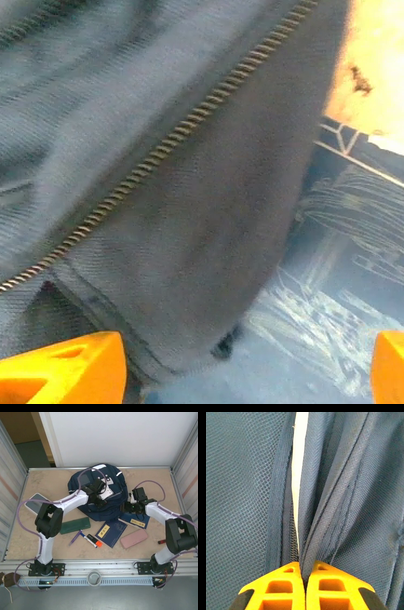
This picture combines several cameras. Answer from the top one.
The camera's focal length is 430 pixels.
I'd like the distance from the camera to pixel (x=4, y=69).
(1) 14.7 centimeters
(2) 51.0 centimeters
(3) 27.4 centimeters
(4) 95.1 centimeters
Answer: 1
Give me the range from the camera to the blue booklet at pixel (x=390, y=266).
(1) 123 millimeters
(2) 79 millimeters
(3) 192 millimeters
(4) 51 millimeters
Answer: 1
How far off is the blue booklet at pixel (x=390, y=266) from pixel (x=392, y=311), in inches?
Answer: 0.5 inches
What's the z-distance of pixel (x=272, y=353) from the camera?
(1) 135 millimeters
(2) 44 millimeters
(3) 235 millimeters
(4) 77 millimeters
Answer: 1
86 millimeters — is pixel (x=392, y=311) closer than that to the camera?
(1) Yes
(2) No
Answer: 2
